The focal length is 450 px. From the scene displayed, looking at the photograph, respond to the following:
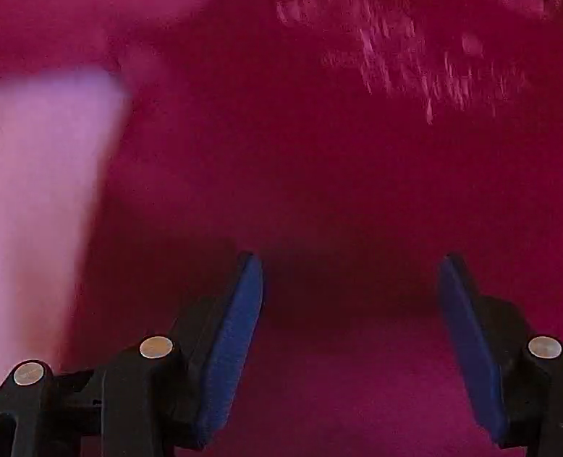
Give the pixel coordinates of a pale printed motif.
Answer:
(409, 46)

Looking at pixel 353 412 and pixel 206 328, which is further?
pixel 353 412

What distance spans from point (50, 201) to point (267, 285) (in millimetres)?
86

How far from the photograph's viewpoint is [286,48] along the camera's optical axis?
0.616ft

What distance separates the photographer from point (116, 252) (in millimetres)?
136

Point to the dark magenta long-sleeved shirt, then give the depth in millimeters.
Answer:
[388,140], 164 millimeters

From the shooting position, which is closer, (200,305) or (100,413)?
(100,413)

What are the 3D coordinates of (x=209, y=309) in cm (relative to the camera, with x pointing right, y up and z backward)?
(-1.6, -1.8, -9.8)

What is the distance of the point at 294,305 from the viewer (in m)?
0.132

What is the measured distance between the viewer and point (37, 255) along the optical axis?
0.138 m

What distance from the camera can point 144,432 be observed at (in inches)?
2.58

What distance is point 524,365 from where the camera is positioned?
7.5 centimetres

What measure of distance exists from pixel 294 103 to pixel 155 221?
0.070 metres

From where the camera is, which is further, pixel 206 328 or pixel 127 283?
pixel 127 283

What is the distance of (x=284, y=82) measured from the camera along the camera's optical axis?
175 mm

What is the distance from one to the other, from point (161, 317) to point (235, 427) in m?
0.037

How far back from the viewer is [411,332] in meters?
0.130

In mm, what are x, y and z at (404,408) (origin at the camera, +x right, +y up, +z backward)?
(34, -54, -121)

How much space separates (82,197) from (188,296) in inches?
2.20
